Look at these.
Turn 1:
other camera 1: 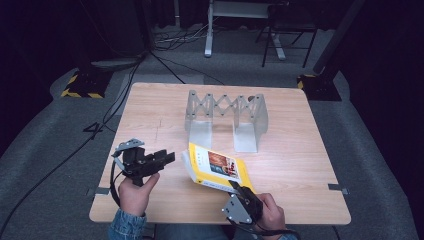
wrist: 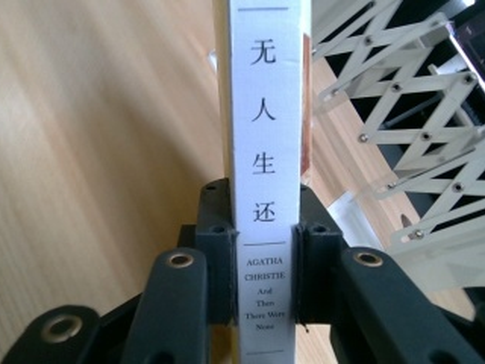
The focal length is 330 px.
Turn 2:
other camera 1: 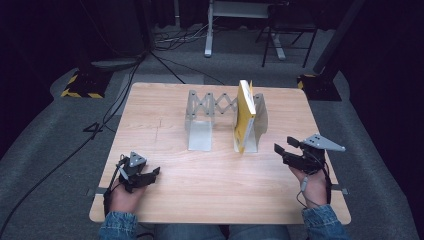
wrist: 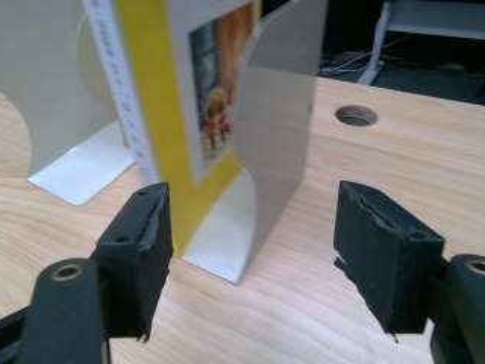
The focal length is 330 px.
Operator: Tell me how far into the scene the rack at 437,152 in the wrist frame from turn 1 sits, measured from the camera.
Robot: 330 millimeters
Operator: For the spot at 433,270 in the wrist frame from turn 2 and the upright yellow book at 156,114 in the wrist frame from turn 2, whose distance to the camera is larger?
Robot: the upright yellow book at 156,114 in the wrist frame from turn 2
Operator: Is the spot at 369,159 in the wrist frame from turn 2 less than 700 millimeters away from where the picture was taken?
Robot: yes
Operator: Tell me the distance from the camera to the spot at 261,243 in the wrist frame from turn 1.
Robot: 79 millimeters
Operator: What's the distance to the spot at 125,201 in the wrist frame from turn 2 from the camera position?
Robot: 308 millimeters
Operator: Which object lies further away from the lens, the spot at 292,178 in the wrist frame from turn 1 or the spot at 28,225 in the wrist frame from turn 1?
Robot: the spot at 28,225 in the wrist frame from turn 1
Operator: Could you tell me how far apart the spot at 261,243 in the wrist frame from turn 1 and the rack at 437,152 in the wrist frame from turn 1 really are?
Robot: 315 millimeters
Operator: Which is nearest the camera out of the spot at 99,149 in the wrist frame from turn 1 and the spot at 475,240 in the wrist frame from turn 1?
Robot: the spot at 99,149 in the wrist frame from turn 1
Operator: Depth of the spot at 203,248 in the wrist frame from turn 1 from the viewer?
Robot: 76 millimeters
